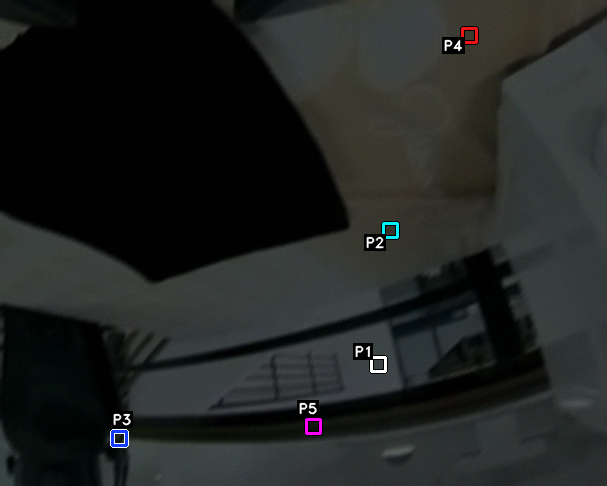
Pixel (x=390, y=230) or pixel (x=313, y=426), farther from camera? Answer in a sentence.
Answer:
In terms of distance to the camera, between pixel (x=390, y=230) and pixel (x=313, y=426) the larger belongs to pixel (x=313, y=426).
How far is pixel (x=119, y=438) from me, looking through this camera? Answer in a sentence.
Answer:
In this image, the depth of pixel (x=119, y=438) is roughly 61.3 cm.
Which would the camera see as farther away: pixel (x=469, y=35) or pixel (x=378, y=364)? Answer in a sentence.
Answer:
As for pixel (x=469, y=35) and pixel (x=378, y=364), the farther away is pixel (x=378, y=364).
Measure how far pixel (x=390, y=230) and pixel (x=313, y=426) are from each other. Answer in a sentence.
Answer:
The estimated distance from pixel (x=313, y=426) to pixel (x=390, y=230) is 54.5 cm.
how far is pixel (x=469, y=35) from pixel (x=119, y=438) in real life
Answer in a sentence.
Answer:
The Euclidean distance from pixel (x=119, y=438) to pixel (x=469, y=35) measures 81.2 cm.
